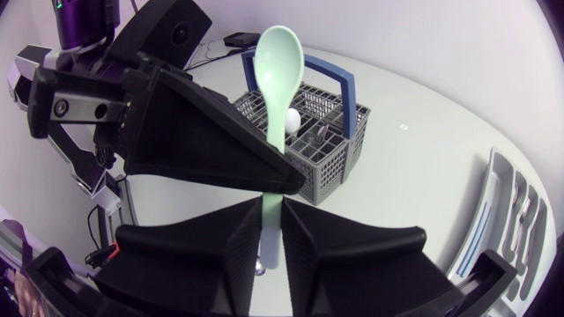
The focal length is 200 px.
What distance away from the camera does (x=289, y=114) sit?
0.28 meters

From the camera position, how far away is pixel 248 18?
3.384ft

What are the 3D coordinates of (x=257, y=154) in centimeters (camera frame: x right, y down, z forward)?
(-0.7, 0.3, 9.1)

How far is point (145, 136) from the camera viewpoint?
3.09 inches

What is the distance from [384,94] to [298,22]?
1.823 ft

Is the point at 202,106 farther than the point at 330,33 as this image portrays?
No

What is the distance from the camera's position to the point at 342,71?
211 mm

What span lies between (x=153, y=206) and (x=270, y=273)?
0.987 ft

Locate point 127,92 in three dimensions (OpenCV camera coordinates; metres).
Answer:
(-0.069, -0.027, 0.073)

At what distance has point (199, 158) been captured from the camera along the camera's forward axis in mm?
95

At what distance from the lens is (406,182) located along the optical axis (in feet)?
1.04

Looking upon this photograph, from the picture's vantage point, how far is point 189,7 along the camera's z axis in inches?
3.73

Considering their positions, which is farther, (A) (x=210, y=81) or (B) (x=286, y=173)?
(A) (x=210, y=81)

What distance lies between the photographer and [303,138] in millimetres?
279

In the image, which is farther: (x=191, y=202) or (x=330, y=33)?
(x=330, y=33)

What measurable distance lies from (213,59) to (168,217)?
86.2 cm

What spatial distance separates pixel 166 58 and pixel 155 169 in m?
0.07

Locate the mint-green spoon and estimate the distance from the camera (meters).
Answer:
(281, 61), 0.109 meters
